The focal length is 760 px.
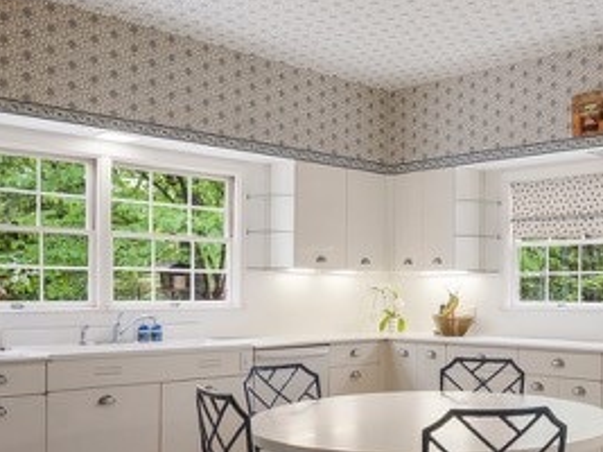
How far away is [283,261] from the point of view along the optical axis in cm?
584

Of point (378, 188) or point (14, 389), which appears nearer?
point (14, 389)

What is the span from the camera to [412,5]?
14.9 ft

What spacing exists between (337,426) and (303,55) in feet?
11.0

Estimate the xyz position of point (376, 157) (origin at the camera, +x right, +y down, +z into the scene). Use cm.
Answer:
(63, -56, 634)

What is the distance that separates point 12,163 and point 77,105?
1.97 feet

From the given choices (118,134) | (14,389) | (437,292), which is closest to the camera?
(14,389)

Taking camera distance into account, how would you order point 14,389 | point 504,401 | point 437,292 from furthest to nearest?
point 437,292
point 14,389
point 504,401

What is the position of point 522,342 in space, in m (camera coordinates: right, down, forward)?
(1.47, 0.78, 4.89)

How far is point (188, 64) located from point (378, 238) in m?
1.97

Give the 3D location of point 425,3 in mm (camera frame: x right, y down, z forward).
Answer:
(734, -1282, 4489)

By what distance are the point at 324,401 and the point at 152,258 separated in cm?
244

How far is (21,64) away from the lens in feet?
15.6

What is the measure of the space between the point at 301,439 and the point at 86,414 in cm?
223

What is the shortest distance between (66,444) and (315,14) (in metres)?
2.82

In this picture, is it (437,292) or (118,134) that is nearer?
(118,134)

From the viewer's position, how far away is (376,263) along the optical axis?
6.21 m

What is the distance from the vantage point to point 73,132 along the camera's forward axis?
512 centimetres

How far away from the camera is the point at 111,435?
180 inches

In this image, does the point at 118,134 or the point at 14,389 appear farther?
the point at 118,134

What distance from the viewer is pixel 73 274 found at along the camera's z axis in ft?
17.4

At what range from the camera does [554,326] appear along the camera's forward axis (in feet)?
17.7

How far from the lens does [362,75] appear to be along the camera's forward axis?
6043 mm
